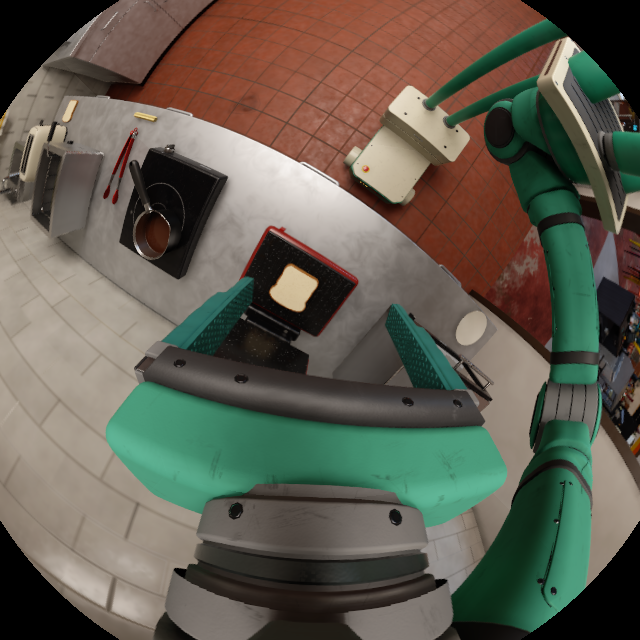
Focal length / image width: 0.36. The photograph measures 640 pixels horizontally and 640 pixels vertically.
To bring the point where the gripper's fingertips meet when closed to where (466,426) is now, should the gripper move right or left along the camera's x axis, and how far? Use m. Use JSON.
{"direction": "right", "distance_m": 0.052}

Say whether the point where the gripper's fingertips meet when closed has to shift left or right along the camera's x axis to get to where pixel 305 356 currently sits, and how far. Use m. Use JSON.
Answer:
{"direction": "left", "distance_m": 0.043}

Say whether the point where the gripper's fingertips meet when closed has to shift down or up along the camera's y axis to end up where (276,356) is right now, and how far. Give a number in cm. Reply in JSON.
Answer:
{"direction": "down", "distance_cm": 11.3}

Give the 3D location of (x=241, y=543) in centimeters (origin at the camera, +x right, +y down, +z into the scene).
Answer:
(-1.4, 4.1, 2.5)

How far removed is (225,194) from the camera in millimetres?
538

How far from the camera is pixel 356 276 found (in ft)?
2.165

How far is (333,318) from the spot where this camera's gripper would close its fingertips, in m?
0.520

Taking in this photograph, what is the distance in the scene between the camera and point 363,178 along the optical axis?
1.080 meters

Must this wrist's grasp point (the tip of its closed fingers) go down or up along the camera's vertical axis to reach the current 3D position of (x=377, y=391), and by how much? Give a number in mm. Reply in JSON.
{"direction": "down", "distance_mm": 42}

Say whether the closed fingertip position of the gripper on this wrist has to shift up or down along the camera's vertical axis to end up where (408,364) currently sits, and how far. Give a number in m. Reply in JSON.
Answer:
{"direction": "down", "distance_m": 0.048}

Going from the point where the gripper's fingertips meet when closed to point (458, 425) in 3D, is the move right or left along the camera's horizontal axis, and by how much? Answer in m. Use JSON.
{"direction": "right", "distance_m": 0.049}

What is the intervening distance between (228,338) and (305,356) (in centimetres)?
22.6

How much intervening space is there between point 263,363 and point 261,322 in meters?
0.142

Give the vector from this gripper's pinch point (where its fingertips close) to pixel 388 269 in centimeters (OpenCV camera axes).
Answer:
(20.3, -13.4, 44.0)

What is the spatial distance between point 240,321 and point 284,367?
0.174m

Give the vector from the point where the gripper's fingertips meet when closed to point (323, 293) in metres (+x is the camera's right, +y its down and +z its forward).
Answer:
(0.008, -0.057, 0.419)

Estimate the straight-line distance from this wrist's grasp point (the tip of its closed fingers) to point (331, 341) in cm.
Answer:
56.8

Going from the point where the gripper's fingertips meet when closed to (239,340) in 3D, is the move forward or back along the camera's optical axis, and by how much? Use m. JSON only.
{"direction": "forward", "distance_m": 0.344}

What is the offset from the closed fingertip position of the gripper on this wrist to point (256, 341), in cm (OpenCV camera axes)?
(-16.9, 7.3, 37.5)

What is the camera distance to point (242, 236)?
0.600 meters
